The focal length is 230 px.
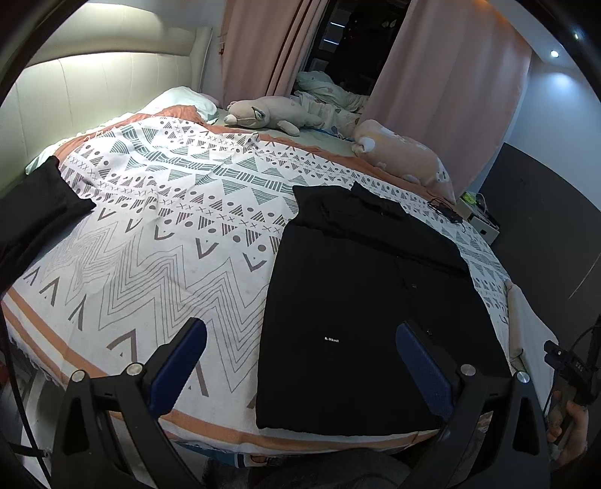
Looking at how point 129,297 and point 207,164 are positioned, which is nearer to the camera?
point 129,297

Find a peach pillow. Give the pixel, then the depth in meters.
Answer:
[406,158], 1.006 meters

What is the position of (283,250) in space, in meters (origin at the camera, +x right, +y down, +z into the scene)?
(-0.024, -0.008, 0.366)

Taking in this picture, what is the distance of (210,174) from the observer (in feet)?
1.74

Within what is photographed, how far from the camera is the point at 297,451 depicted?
16.4cm

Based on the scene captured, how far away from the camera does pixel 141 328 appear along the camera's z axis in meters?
0.20

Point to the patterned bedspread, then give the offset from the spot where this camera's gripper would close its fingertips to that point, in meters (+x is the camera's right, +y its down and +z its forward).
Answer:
(158, 233), offset (-0.221, -0.069, 0.184)

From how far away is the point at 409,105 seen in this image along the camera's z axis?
1204 mm

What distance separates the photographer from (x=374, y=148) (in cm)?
100.1

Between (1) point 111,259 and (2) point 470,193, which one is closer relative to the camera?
(1) point 111,259

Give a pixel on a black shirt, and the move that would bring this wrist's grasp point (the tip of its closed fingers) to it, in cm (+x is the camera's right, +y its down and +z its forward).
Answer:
[361,301], offset (9.1, 3.2, 19.1)

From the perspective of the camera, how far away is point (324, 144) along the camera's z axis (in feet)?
3.73

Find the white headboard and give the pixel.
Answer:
(94, 87)

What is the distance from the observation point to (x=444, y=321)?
1.114 ft

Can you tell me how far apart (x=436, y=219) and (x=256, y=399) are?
86.3cm

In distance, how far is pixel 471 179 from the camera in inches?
55.00

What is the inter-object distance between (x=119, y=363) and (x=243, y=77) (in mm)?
1657

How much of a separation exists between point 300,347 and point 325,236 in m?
0.24

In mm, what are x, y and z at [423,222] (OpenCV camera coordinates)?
(395, -104, 652)

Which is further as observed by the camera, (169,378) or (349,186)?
(349,186)

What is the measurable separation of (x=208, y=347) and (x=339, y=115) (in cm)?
167.3
